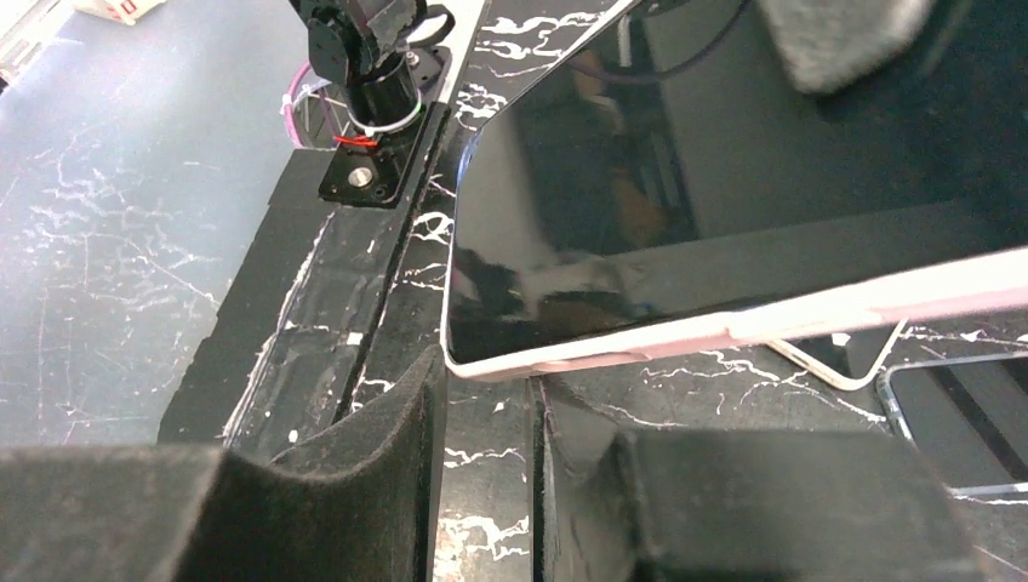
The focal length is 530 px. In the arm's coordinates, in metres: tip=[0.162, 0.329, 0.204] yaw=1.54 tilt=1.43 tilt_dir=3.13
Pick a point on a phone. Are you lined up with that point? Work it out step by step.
Phone: at (954, 400)
Where the gripper would land, going straight down: (526, 494)
Offset right in the image ≈ 0.253 m
Offset up in the image ≈ 0.043 m
Image right, in the arm's axes = (cos(yaw), sin(yaw)) = (cos(1.54), sin(1.54)) = (0.031, 1.000)
Image up, in the arm's axes = (-sin(yaw), cos(yaw)) = (-1.000, 0.031)
Move = offset right × image right + offset up × image up = 0.253 × (0.031, 1.000) + 0.043 × (-1.000, 0.031) = (-0.035, 0.254) m
Goal = tip + move = (0.162, 0.329) + (-0.035, 0.254) = (0.127, 0.583) m
Length of the move = √((-0.035)² + 0.254²) = 0.256 m
Lined up (within 0.02 m)? 0.256 ≥ 0.02, so no
